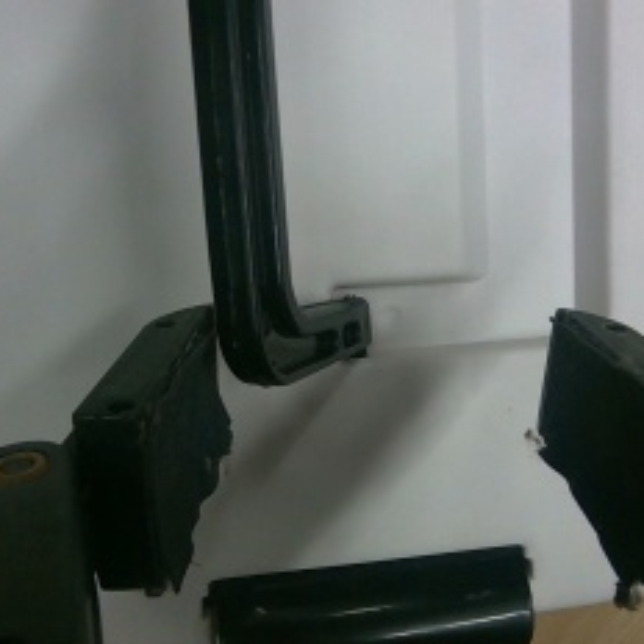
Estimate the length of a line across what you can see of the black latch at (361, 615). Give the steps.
Actual size ≈ 6.8 cm
Edge pixels: (218, 632), (532, 595)
Size in the image = √((532 − 218)² + (632 − 595)²) = 316 px
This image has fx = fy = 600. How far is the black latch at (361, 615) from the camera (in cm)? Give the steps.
Distance = focal length × actual size ÷ size in the image = 600 × 6.8 ÷ 316 = 12.9 cm
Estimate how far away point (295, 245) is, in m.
0.12
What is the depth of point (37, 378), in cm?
12.1
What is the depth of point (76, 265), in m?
0.12
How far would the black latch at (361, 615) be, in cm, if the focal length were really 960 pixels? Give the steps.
Distance = focal length × actual size ÷ size in the image = 960 × 6.8 ÷ 316 = 20.7 cm
